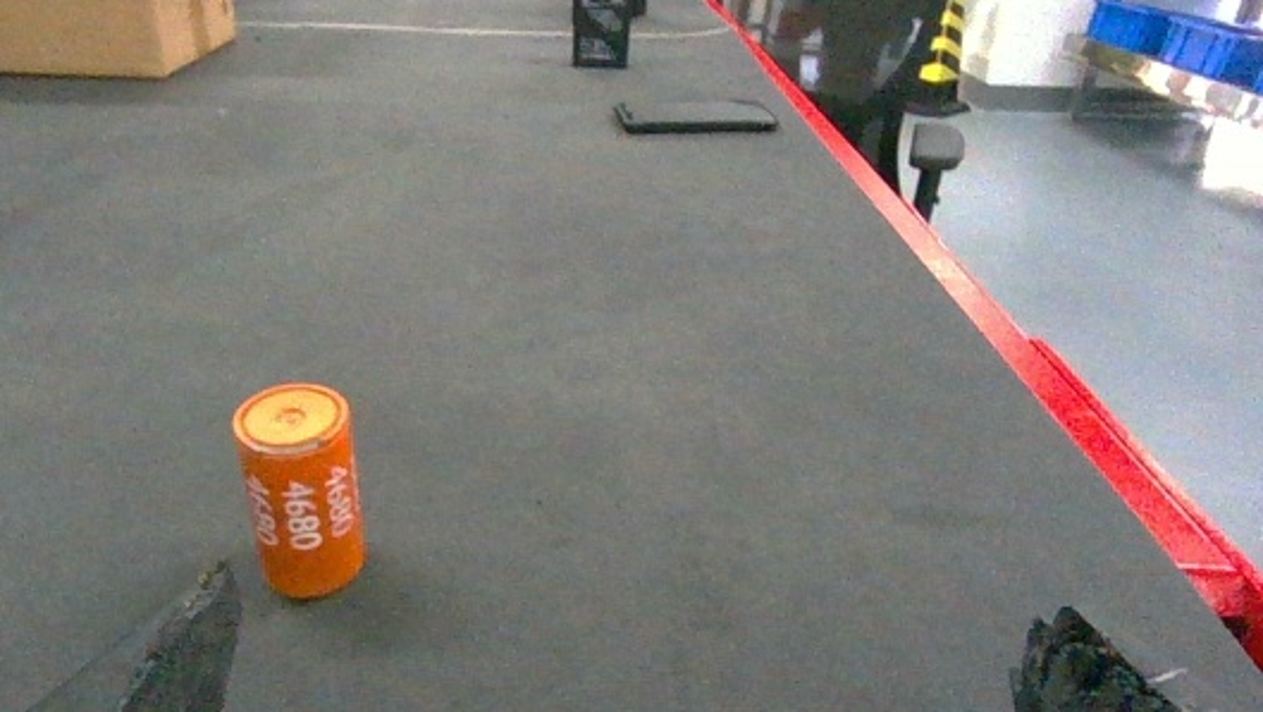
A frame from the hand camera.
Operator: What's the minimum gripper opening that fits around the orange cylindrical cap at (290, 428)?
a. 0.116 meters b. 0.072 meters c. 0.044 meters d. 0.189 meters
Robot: c
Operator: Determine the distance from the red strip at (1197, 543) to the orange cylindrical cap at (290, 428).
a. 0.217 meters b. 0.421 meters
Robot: b
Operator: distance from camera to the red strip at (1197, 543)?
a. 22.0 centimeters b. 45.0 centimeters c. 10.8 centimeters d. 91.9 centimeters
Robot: b
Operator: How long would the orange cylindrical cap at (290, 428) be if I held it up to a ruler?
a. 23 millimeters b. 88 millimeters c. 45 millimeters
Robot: b
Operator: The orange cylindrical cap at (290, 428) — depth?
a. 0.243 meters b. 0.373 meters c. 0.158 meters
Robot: b
